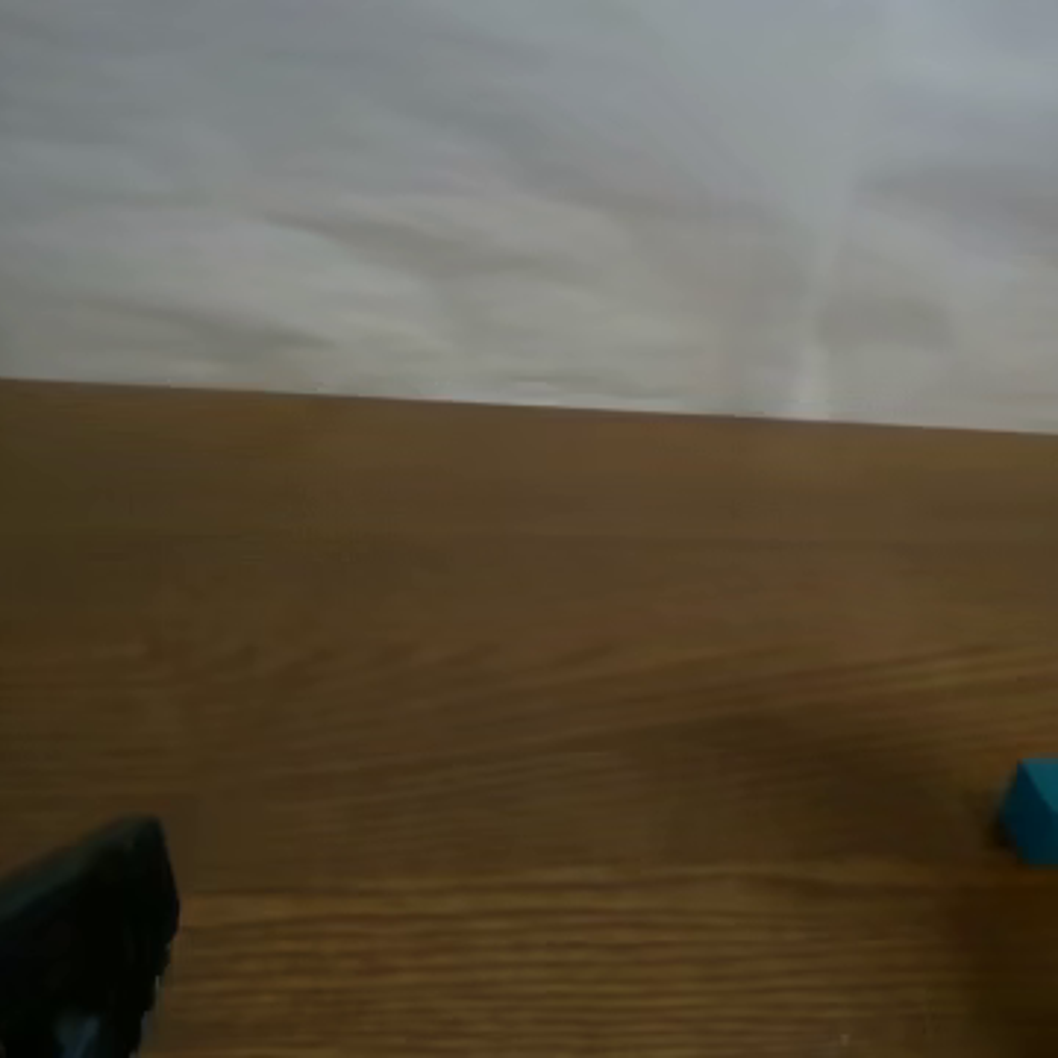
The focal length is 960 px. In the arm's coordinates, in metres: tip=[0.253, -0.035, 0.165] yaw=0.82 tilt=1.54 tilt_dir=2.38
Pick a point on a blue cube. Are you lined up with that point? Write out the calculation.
Blue cube: at (1056, 818)
Spot straight below the gripper: below the picture
Error right in the picture: about 0.161 m
Error up in the picture: about 0.186 m
Picture right, in the arm's axes = (cos(yaw), sin(yaw)) = (cos(0.82), sin(0.82)) = (0.682, 0.731)
Picture up, in the arm's axes = (-sin(yaw), cos(yaw)) = (-0.731, 0.682)
Move = error right * picture right + error up * picture up = 0.161 * (0.682, 0.731) + 0.186 * (-0.731, 0.682) = (-0.026, 0.245) m
New position = tip + move = (0.253, -0.035) + (-0.026, 0.245) = (0.227, 0.210) m
Distance to move = sqrt((-0.026)^2 + 0.245^2) = 0.246 m
Lined up (within 0.02 m)? 0.246 >= 0.02, so no
